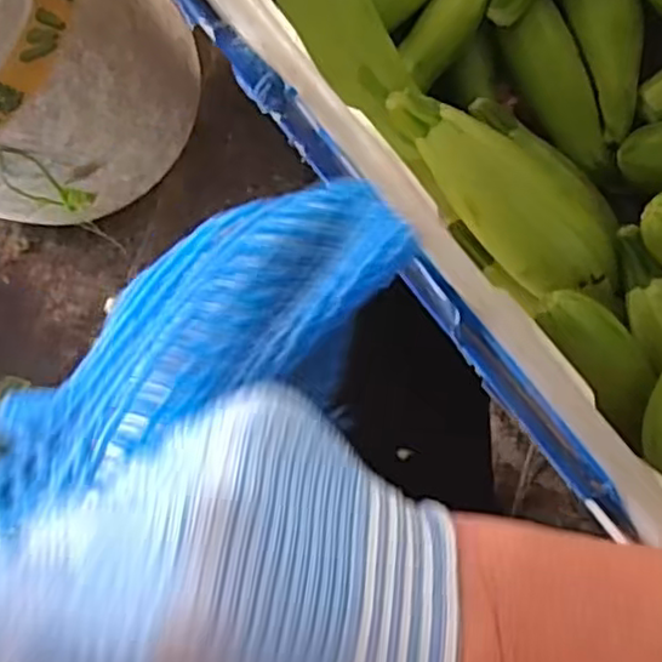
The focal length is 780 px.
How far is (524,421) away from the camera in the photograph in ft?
1.072

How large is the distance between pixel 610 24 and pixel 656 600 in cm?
53.1

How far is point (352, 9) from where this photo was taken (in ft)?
1.706

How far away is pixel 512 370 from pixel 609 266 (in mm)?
229

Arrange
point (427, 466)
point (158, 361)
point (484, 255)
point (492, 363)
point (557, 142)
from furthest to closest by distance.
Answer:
point (557, 142) → point (484, 255) → point (427, 466) → point (492, 363) → point (158, 361)

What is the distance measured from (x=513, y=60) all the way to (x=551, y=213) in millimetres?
193

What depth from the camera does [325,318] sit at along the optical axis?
0.236 m

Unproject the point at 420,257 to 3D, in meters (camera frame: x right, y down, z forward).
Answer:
(0.039, -0.032, 0.331)

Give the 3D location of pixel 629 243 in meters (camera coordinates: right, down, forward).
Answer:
(0.204, -0.060, 0.507)

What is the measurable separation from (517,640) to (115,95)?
0.511 meters

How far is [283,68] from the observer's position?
346mm

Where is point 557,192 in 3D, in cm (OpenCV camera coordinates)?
(15.4, -9.4, 50.6)

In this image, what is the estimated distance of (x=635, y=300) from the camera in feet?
1.665

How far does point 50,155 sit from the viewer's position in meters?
0.571

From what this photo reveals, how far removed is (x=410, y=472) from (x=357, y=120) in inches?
7.09

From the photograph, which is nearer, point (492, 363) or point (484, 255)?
point (492, 363)

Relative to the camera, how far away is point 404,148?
53.8 centimetres

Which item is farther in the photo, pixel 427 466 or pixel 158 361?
pixel 427 466

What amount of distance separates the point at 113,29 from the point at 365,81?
0.614ft

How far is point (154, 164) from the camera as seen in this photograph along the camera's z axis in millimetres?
709

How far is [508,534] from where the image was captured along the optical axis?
0.685ft

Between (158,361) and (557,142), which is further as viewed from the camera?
(557,142)

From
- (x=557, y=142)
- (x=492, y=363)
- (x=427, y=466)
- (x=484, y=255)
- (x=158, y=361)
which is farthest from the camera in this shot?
(x=557, y=142)
